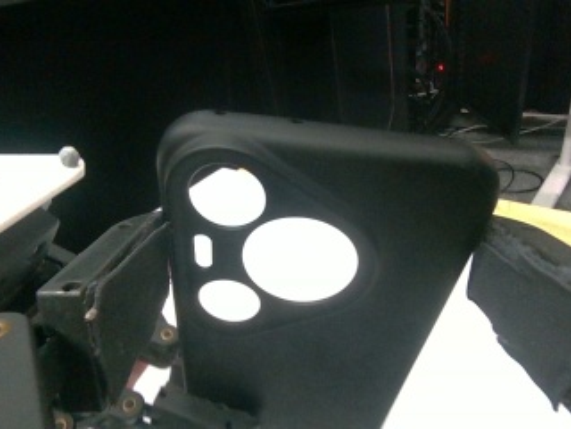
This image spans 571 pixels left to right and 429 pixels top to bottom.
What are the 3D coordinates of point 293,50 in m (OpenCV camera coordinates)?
(0.032, -0.657, 1.554)

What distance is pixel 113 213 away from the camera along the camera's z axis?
1.24m

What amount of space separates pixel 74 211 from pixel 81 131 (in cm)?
23.8

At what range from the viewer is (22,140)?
0.98 meters

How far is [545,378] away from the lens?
7.2cm

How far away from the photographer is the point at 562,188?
1441 mm

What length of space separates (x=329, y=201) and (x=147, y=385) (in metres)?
0.32

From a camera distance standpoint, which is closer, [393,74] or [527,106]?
[393,74]

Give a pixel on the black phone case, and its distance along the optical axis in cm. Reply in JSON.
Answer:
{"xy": [322, 295], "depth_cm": 11.4}

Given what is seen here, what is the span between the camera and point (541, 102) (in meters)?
1.88

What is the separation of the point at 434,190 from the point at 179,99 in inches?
54.33

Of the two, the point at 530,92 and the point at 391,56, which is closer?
the point at 391,56

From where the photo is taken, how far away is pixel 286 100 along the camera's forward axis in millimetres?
1649

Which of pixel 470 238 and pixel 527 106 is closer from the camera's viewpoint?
pixel 470 238

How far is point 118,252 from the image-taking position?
0.246ft

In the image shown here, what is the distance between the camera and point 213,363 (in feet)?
0.44

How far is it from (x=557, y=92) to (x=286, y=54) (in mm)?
1298

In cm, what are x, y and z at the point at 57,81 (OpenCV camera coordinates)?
(-60.5, -35.4, 101.4)
